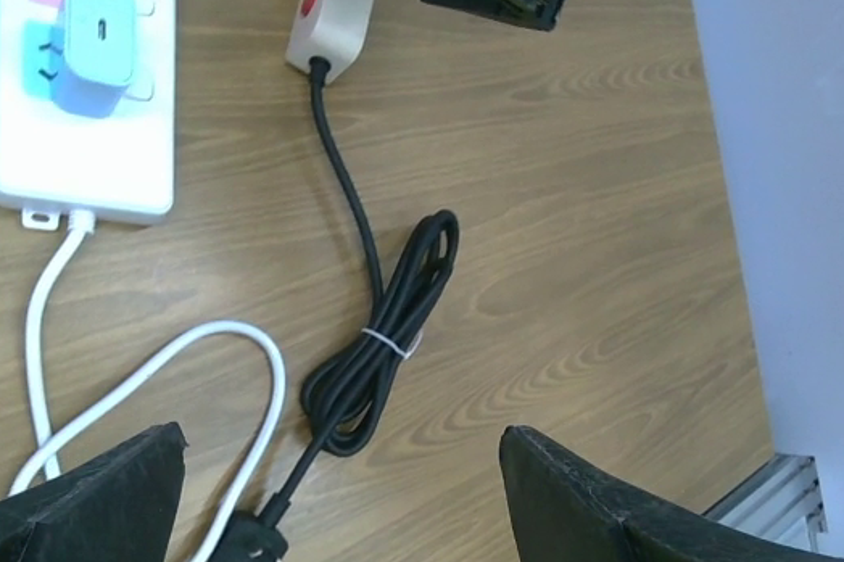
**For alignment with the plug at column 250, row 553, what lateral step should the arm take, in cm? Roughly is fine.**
5 cm left.

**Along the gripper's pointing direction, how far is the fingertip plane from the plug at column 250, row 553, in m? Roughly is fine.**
Approx. 0.05 m.

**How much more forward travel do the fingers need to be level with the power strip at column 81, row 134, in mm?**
Approx. 179 mm.

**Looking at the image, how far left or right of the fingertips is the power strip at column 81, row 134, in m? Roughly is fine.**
0.12 m left.

